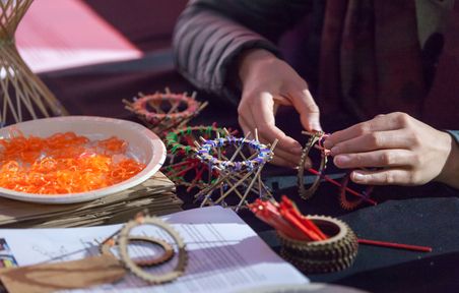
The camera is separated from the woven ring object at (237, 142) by 1.31 metres.
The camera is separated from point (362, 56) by 1.64 metres.
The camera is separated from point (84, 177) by 1.26 metres.
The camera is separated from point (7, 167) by 1.29 metres.
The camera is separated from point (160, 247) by 1.15 metres.
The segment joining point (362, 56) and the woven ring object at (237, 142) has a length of 0.40 metres.
